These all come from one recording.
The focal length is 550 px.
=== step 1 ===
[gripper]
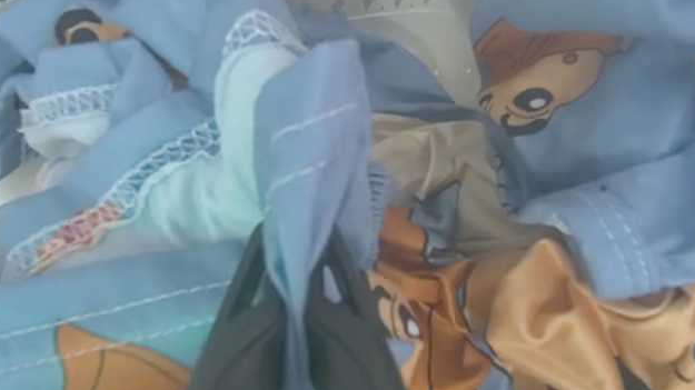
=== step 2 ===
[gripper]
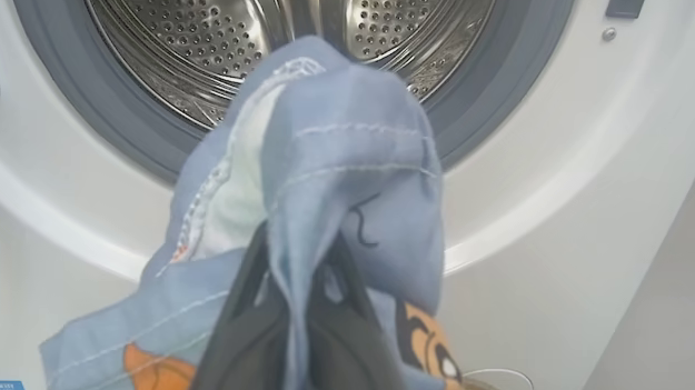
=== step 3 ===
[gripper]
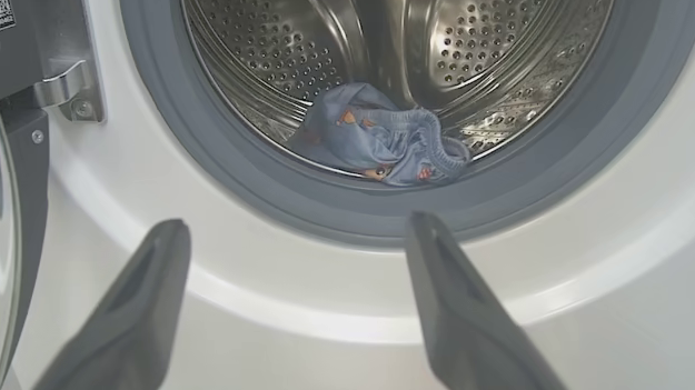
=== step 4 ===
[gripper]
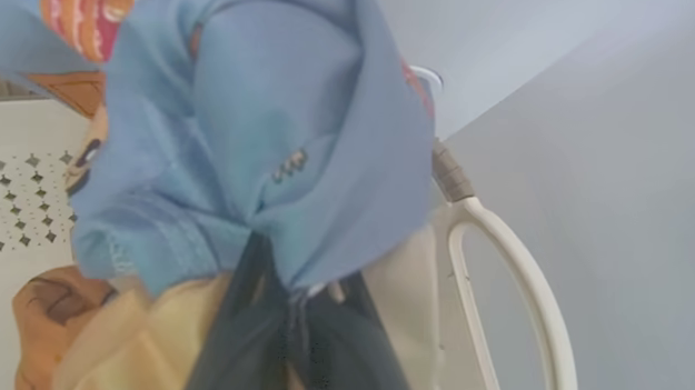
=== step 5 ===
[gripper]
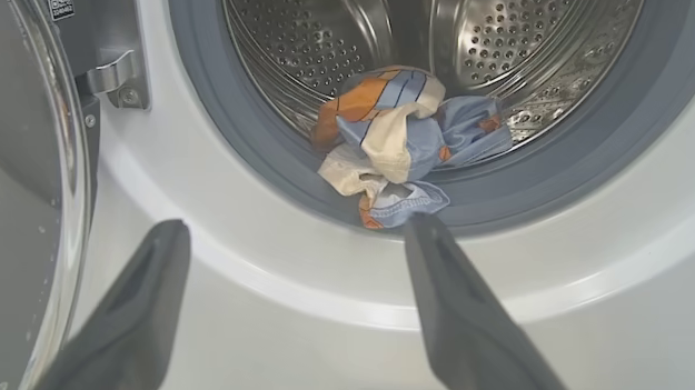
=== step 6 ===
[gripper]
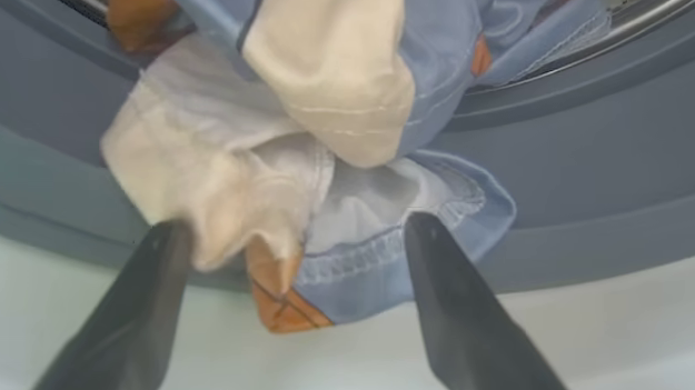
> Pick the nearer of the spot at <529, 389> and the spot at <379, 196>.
the spot at <529, 389>
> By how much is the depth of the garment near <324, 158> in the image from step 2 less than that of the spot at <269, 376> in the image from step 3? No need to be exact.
15 in
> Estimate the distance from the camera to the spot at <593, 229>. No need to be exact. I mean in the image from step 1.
5 in
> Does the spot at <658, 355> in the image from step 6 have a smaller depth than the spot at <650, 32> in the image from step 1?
no
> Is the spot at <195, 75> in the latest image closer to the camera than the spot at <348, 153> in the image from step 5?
yes
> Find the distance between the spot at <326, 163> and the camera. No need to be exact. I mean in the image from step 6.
5 in
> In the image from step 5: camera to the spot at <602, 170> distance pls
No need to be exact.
15 in
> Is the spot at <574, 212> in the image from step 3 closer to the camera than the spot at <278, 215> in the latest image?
no
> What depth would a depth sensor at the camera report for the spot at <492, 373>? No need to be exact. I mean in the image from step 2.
21 in
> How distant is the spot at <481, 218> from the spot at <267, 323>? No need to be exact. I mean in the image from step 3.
7 in
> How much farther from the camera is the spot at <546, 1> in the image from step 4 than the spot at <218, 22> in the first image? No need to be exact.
5 in
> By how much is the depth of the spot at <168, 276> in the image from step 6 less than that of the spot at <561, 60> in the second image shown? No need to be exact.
11 in
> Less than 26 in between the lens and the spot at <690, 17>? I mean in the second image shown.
yes
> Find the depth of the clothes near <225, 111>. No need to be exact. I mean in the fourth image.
3 in
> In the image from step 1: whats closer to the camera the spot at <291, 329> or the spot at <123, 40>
the spot at <291, 329>
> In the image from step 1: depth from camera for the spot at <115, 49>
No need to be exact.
5 in
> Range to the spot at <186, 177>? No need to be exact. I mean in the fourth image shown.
4 in
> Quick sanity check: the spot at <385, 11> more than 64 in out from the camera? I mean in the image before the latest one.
no
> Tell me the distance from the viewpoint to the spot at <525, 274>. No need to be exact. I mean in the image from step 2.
18 in
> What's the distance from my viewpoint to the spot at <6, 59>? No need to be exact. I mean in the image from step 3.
10 in
